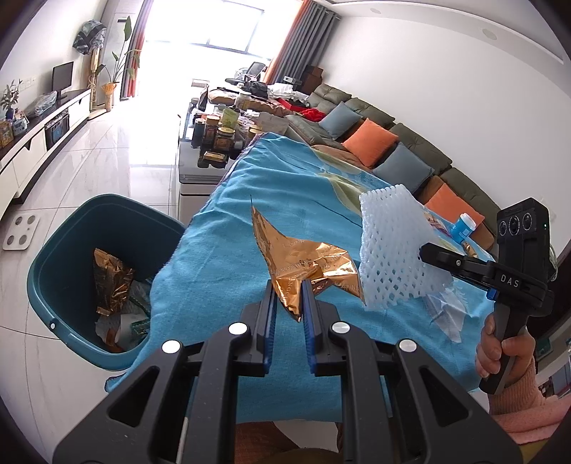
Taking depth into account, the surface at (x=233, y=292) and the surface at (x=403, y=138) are 210.3cm apart.
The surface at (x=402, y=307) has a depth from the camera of 21.2cm.
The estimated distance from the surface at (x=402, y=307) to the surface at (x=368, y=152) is 186.7cm.
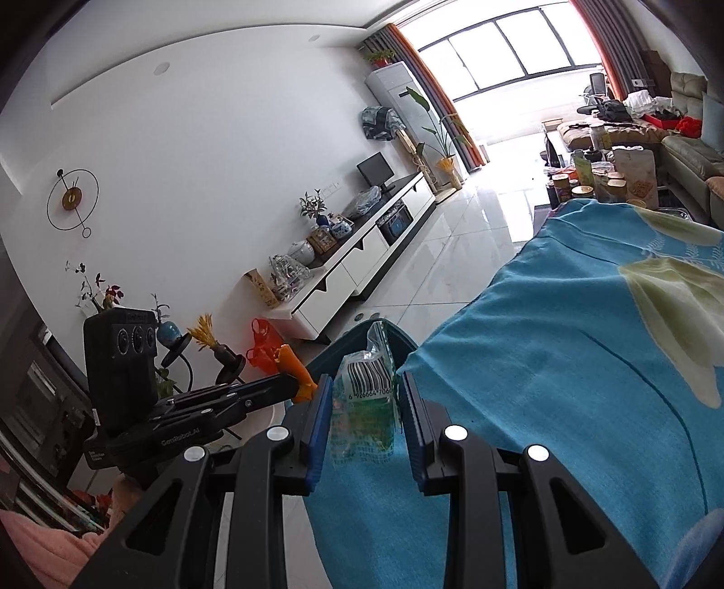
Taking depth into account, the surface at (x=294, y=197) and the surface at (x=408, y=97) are 191.4cm apart.
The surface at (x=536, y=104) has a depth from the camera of 264.1cm.
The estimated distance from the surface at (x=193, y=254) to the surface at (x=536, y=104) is 469.4cm.
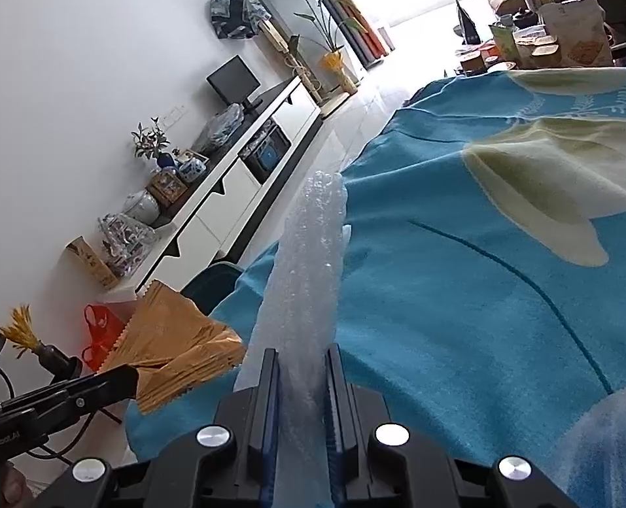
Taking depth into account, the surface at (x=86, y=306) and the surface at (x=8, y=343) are 43.3cm apart.
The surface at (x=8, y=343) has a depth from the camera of 129.1cm.
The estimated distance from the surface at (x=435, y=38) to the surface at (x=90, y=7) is 278.4cm.
